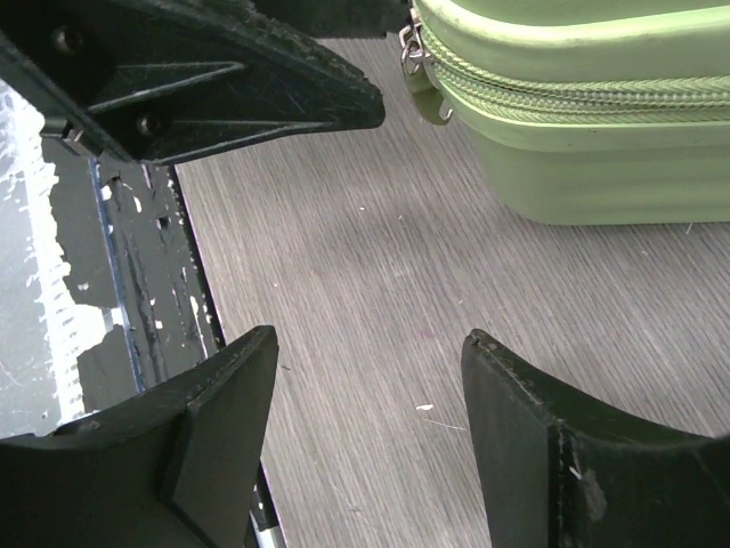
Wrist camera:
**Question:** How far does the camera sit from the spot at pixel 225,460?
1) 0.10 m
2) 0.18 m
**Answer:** 1)

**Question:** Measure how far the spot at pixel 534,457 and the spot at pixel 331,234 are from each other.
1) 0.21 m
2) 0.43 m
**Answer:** 1)

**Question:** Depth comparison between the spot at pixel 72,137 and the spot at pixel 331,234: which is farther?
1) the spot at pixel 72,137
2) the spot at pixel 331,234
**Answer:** 2)

